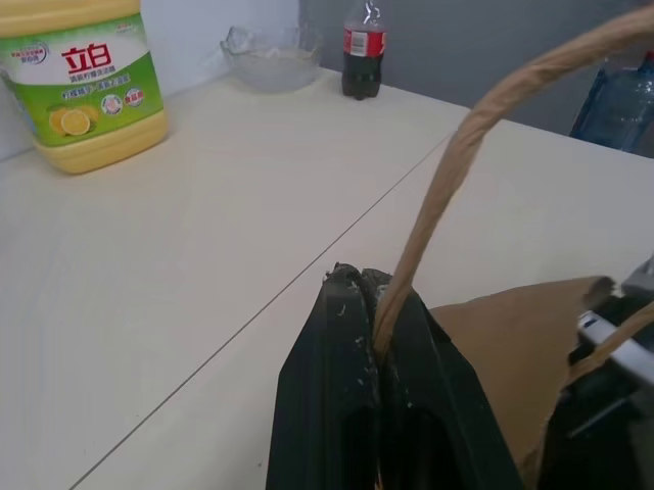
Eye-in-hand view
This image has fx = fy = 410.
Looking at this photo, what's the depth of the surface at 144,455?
23.2 cm
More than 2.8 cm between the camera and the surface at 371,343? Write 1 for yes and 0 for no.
1
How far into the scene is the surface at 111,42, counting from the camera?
40.1 cm
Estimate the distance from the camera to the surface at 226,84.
65.7 cm
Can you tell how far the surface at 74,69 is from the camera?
38.8 cm
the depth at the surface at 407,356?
6.2 cm
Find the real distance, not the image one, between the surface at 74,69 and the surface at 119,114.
6.2 cm
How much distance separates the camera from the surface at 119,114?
44.1 cm
